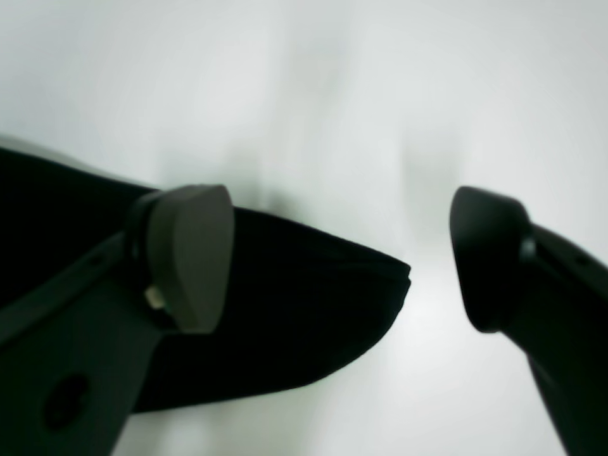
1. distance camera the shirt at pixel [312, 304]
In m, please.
0.212 meters
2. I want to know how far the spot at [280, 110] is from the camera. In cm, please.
22.7 centimeters
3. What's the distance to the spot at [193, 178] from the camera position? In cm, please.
21.4 centimeters
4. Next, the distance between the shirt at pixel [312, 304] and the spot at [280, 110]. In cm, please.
12.5 centimeters
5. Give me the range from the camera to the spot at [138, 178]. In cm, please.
20.9 centimeters
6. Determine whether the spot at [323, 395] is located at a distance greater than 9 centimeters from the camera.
yes
